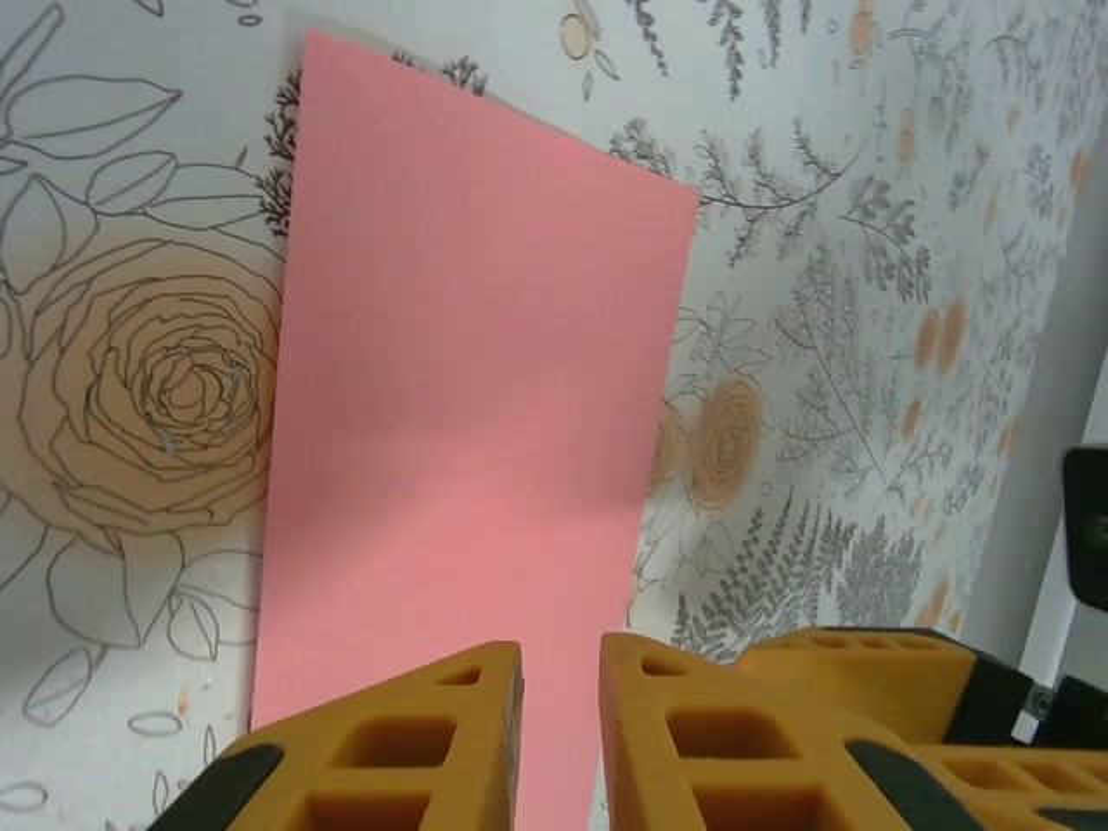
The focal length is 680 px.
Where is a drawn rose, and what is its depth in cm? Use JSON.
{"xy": [724, 440], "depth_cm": 19.5}
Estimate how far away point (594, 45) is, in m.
0.126
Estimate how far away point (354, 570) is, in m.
0.114
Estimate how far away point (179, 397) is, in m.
0.088
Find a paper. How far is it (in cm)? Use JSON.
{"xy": [487, 269], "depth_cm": 12.0}
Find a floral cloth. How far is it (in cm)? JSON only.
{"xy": [887, 160], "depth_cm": 23.5}
